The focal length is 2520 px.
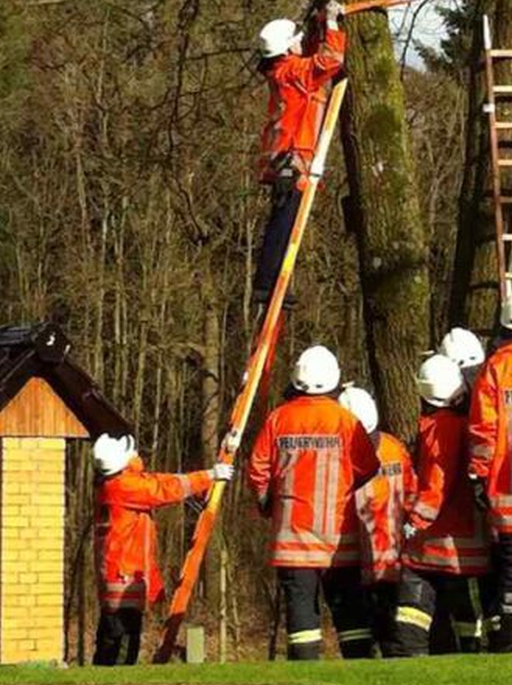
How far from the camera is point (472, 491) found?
13.6 metres

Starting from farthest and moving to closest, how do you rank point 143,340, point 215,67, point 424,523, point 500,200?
point 143,340 > point 215,67 > point 500,200 > point 424,523

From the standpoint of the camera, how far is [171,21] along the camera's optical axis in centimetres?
3140

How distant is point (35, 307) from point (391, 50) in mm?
27335

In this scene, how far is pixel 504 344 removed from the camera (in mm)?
13426

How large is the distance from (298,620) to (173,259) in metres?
27.0

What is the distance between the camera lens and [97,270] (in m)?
42.0

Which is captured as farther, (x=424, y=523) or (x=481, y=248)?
(x=481, y=248)

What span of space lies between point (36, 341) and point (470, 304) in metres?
4.59

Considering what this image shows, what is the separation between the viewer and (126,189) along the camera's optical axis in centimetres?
3936

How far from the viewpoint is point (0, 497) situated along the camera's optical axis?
779 inches

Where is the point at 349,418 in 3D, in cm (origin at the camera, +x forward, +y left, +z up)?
(1397, -52, -42)

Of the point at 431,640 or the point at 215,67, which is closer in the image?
the point at 431,640

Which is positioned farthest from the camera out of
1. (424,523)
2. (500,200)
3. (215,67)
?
(215,67)

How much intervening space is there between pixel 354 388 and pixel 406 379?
76.2 inches

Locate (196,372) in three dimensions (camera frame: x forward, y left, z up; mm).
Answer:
(43596, 1019, -520)

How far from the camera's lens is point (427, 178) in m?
43.7

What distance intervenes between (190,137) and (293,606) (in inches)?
657

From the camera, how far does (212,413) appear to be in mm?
38797

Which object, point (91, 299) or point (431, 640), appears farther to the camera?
point (91, 299)

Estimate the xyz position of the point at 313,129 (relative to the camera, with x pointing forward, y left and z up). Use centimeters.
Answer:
(1604, -37, 136)

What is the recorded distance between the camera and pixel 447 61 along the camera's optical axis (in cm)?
4825

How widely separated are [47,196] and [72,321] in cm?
263
